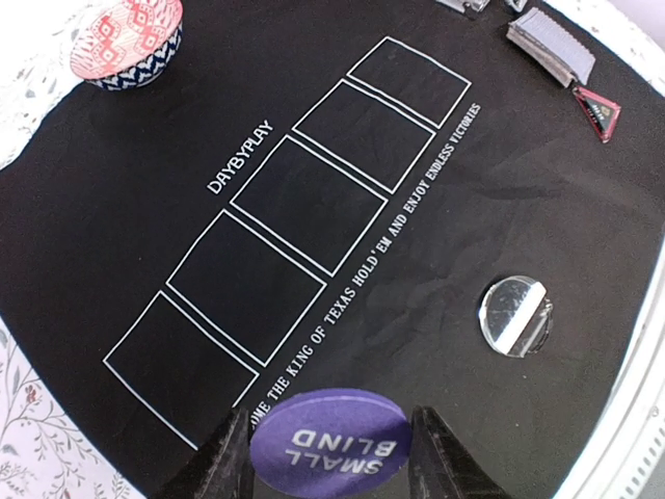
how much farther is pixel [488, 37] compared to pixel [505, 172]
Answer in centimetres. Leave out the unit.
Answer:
4.5
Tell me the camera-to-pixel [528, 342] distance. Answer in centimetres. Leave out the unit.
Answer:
23.0
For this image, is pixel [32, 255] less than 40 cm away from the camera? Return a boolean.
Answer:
True
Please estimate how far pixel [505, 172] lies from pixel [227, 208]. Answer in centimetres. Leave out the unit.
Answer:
22.7
